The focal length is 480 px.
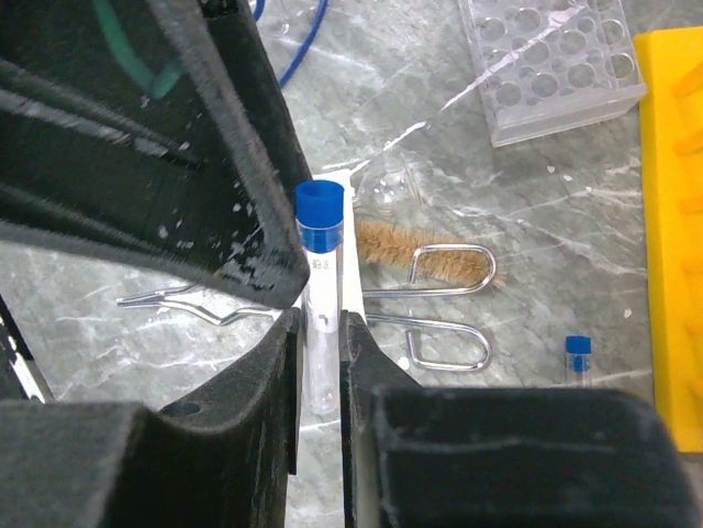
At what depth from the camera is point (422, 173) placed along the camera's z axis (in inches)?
11.65

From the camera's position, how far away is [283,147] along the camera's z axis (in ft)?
0.42

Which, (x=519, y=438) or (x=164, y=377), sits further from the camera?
(x=164, y=377)

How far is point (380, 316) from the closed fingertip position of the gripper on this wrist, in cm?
14.4

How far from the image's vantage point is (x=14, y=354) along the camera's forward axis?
0.34 metres

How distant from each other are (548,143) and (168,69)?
0.26 m

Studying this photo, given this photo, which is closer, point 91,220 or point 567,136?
point 91,220

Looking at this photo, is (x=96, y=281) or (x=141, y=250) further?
(x=96, y=281)

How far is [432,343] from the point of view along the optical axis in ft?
0.95

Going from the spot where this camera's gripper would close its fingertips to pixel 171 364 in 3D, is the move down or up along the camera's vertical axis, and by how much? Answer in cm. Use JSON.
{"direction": "down", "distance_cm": 5.0}

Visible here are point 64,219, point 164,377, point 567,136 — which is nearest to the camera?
point 64,219

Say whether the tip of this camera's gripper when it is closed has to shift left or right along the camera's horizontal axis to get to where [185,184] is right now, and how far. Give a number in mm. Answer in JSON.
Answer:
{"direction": "left", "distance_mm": 24}

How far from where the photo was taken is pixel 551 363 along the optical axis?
279 millimetres

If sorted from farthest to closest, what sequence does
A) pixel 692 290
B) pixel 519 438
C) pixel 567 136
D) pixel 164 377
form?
pixel 164 377 → pixel 567 136 → pixel 692 290 → pixel 519 438

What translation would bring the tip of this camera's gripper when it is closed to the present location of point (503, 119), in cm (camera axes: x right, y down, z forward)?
(9.0, -9.6, 10.8)

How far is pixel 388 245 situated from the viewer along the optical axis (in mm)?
284

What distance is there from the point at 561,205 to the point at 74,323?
13.11 inches

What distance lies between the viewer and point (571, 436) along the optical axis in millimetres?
33

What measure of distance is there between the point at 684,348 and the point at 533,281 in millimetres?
83

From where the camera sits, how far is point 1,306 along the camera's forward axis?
13.53 inches

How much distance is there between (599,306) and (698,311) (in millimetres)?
47

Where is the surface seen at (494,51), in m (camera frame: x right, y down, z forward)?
(0.087, -0.130, 0.290)

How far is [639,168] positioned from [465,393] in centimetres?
29.4

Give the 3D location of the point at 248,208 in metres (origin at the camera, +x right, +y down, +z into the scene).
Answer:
(-0.021, -0.011, 0.095)

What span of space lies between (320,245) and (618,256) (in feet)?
0.72

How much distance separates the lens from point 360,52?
306 millimetres

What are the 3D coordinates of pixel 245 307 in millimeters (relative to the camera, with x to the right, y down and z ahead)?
(-70, 28, 312)
